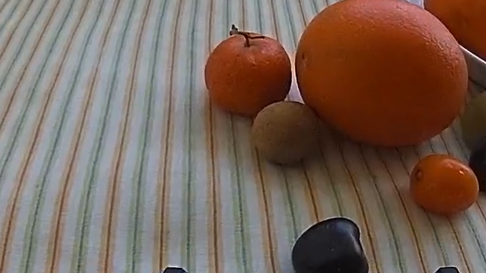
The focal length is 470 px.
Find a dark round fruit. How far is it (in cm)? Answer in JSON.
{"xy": [327, 255], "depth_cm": 14.1}
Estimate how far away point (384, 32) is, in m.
0.171
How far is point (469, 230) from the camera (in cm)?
18.3
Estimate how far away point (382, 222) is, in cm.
17.5
